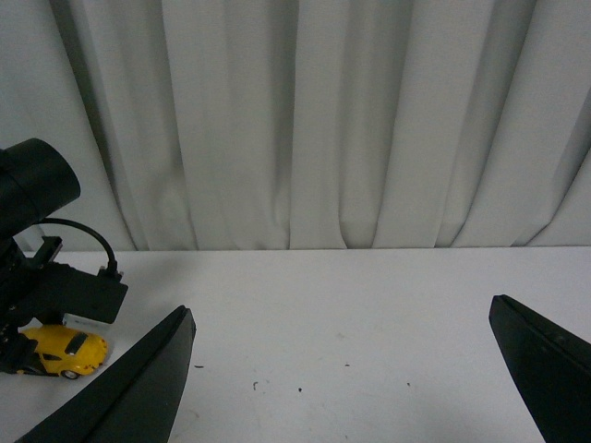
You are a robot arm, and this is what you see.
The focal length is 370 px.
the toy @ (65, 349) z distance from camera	35 cm
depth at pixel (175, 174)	49 cm
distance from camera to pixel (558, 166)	47 cm
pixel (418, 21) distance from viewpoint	36 cm
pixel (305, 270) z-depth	53 cm
